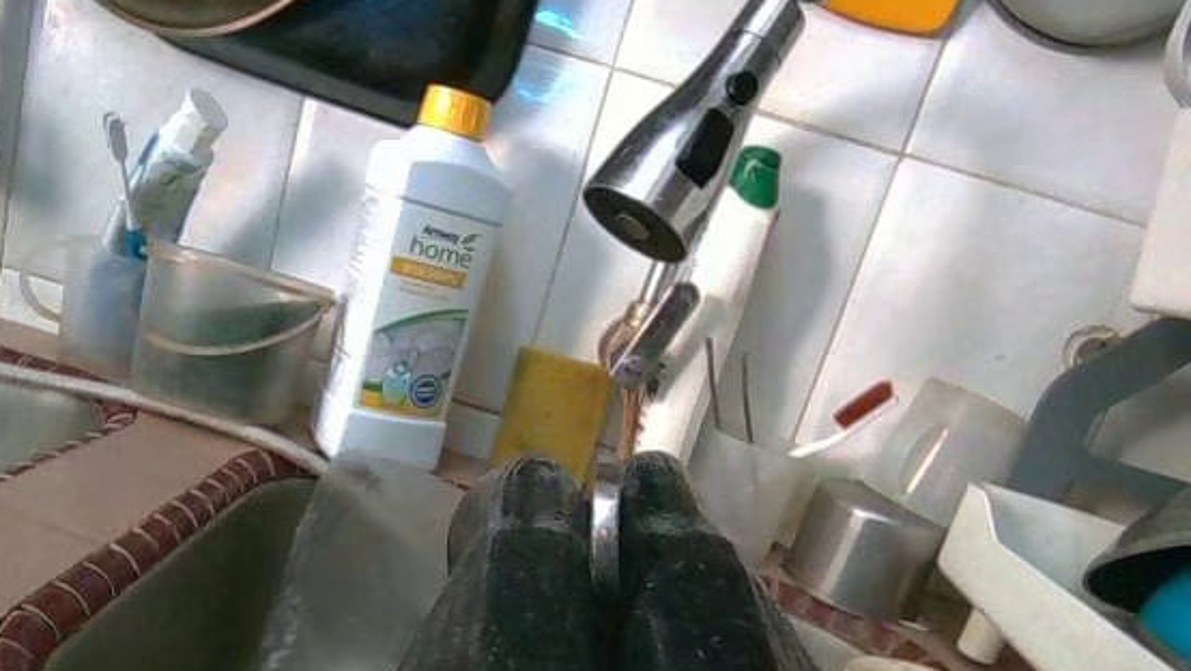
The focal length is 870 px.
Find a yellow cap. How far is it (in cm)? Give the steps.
Pixel: (456, 112)
Edges: (425, 102), (486, 121)
Size in the image = √((486 − 425)² + (121 − 102)²) = 64 px
Actual size ≈ 3.7 cm
Depth = focal length × actual size ÷ size in the image = 870 × 3.7 ÷ 64 = 50.3 cm
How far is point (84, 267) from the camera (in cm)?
54.1
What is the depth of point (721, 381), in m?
0.564
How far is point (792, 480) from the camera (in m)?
0.547
